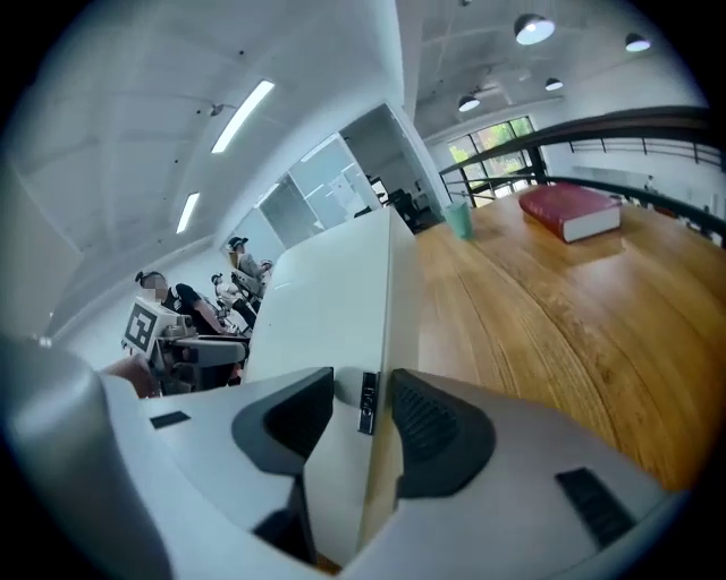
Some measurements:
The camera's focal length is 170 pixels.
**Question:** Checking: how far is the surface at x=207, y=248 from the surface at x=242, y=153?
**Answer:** It comes to 3.00 m.

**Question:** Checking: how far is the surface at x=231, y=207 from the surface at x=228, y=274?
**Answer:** It comes to 2.02 m.

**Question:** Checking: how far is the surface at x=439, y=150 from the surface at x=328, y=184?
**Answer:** It comes to 4.00 m.

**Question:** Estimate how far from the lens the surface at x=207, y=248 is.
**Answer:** Approximately 3.88 m.

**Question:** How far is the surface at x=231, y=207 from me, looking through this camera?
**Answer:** About 3.21 m from the camera.

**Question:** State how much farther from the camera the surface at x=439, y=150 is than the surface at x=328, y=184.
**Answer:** Depth difference is 1.44 m.

